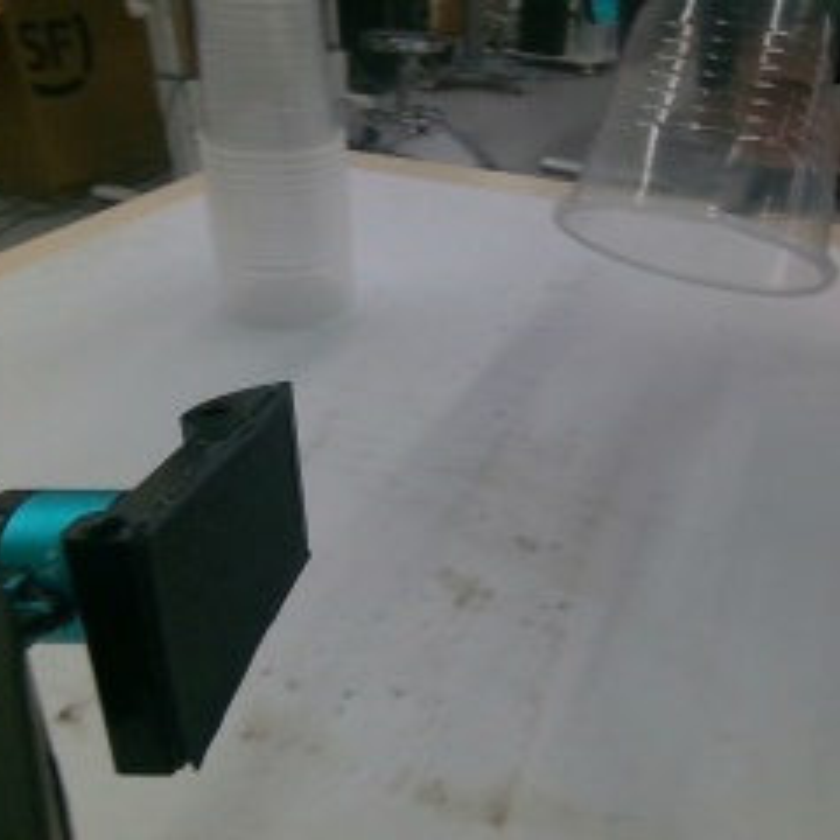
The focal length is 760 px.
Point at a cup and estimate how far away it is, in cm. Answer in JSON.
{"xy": [698, 201], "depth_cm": 15.6}
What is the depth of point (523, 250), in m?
0.512
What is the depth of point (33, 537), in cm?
7.7
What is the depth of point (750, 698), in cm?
22.5
